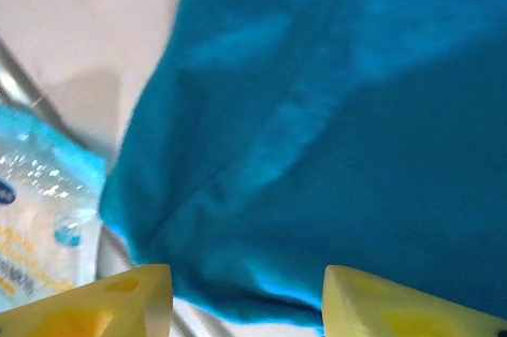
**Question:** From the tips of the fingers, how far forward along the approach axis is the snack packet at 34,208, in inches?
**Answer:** 4.1in

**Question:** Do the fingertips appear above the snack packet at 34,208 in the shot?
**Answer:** no

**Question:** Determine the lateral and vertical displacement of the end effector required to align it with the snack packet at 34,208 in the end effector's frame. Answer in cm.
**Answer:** 10.7cm left and 5.7cm down

